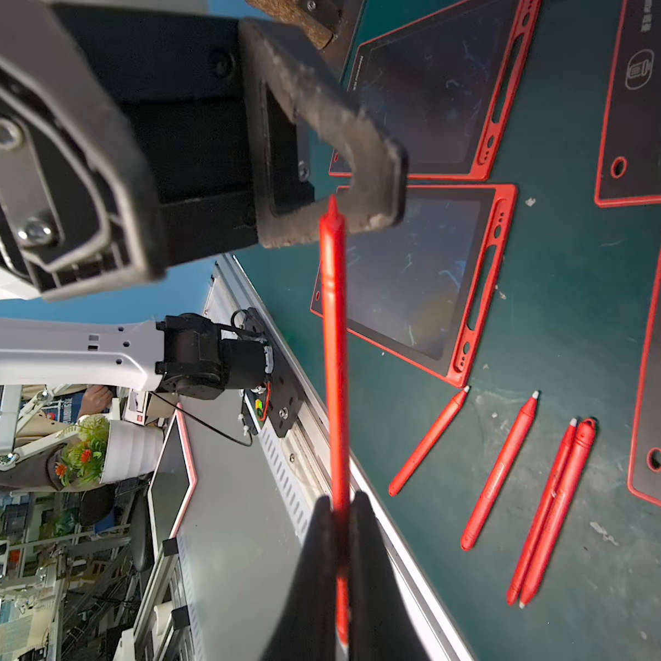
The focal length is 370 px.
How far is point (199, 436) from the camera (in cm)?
71.4
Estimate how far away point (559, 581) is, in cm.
21.8
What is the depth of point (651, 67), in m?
0.21
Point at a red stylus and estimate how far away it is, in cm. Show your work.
Position in the image: (515, 439)
Edge pixels: (463, 549), (538, 391)
Span in pixels = √((538 - 463)² + (549 - 391)²) = 175 px
Actual span ≈ 11.9 cm
Depth = focal length · actual span / span in pixels = 370 · 11.9 / 175 = 25.2 cm
